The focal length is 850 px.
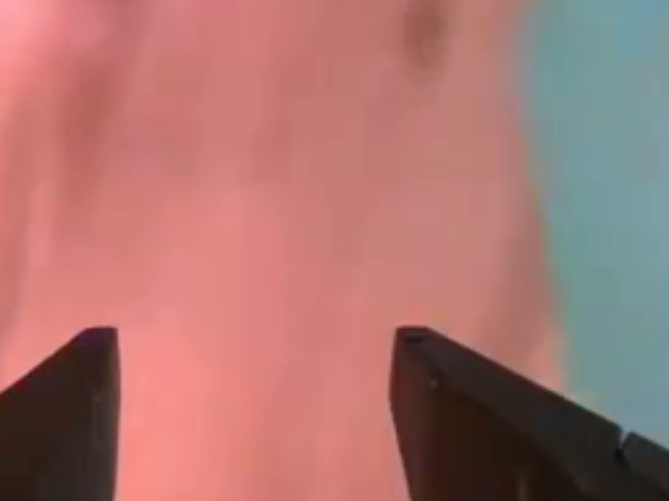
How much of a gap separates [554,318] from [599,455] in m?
0.147

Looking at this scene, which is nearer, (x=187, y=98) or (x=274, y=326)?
(x=187, y=98)

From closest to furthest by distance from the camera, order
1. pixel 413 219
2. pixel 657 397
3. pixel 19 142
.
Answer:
1. pixel 19 142
2. pixel 413 219
3. pixel 657 397

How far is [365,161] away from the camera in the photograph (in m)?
0.200

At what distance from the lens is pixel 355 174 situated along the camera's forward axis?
0.201 m

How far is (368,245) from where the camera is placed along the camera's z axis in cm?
20.6

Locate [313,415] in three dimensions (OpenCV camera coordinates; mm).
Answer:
(-6, 41, 217)

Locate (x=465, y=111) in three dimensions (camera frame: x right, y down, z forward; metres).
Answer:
(0.029, -0.032, 0.201)

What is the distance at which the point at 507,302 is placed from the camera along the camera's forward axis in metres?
0.218

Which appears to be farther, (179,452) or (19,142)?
(179,452)

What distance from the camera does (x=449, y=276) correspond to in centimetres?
21.3

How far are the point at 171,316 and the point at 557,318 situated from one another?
0.095 m

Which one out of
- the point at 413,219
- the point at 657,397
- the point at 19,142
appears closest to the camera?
the point at 19,142

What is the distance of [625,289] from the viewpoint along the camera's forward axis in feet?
0.731

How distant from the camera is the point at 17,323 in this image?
19.4cm

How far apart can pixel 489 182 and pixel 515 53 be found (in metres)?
0.030

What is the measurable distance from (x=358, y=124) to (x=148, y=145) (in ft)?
0.157

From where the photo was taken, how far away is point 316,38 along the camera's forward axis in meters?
0.189

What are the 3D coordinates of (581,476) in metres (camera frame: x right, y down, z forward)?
(0.019, 0.018, 0.073)

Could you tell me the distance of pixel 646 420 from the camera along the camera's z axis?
0.772 feet

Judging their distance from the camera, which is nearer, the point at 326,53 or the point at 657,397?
the point at 326,53

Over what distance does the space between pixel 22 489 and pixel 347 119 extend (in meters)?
0.144
